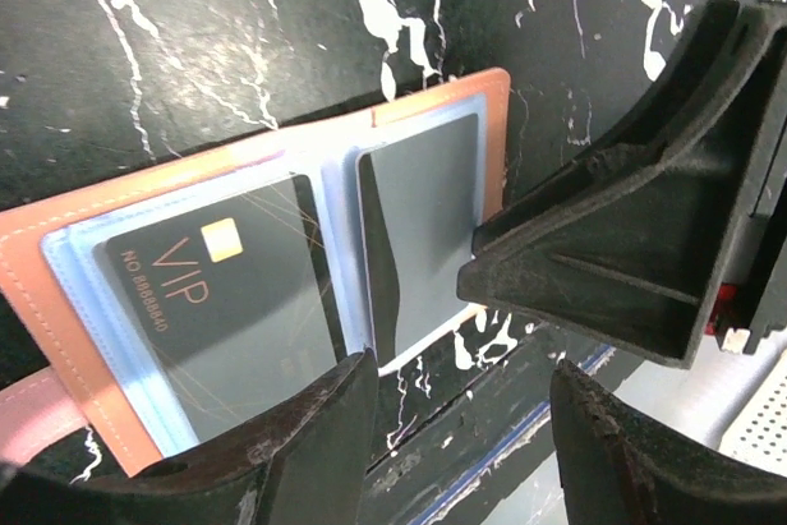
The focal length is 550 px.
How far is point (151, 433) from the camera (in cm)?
16.0
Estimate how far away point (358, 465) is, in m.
0.123
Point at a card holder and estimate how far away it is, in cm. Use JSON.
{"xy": [38, 244], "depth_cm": 12.4}
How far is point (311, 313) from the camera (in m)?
0.177
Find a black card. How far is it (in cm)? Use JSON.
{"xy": [224, 289], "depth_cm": 15.4}
